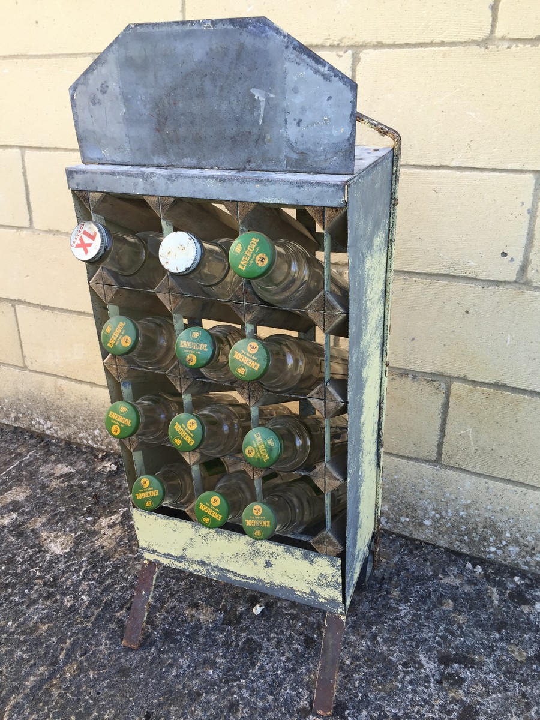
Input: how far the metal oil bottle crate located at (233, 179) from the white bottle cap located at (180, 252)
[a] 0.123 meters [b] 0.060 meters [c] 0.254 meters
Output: [a]
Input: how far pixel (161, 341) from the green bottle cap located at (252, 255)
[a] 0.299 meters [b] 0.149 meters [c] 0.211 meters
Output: [a]
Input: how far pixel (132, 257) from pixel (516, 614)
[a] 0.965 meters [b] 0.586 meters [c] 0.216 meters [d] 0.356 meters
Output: [a]
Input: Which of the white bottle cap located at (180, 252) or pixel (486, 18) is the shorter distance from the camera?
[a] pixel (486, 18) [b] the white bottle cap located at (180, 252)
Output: [b]
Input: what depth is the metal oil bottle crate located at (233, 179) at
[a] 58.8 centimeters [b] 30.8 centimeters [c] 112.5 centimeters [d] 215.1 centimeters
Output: [c]
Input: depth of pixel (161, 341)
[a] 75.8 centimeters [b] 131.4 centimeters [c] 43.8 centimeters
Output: [b]
